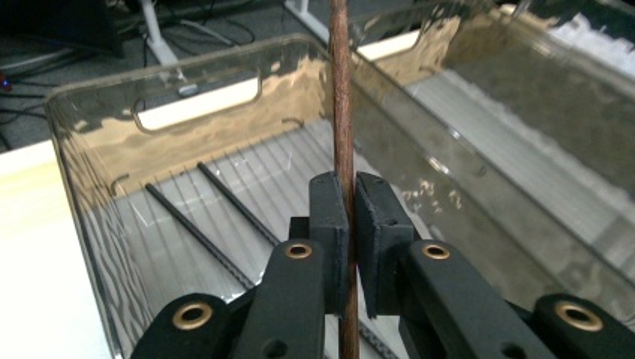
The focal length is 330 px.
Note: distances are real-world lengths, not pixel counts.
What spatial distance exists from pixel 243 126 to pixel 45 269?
14.9 centimetres

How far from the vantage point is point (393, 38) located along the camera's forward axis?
0.949ft

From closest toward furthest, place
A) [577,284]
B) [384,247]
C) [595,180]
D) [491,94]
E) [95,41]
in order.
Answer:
[384,247], [577,284], [595,180], [491,94], [95,41]

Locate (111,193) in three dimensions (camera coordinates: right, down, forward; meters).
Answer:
(-0.137, 0.009, 0.214)

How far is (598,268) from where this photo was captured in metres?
0.143

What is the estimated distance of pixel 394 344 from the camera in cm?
18.1

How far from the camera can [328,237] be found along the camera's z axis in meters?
0.078

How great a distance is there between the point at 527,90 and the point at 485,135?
0.050 m

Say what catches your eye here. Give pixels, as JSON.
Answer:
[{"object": "brown chopstick", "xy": [342, 90]}]

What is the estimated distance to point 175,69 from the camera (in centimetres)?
19.1

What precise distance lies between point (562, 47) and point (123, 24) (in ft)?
5.511

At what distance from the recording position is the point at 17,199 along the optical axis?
0.674 feet

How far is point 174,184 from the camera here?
0.739ft

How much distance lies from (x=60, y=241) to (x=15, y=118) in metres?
1.291

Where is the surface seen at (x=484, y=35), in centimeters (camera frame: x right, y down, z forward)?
(15.3, -13.3, 29.7)

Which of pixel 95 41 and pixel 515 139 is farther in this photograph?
pixel 95 41

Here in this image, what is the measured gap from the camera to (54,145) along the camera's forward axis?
0.146m

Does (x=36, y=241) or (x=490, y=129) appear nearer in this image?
(x=36, y=241)
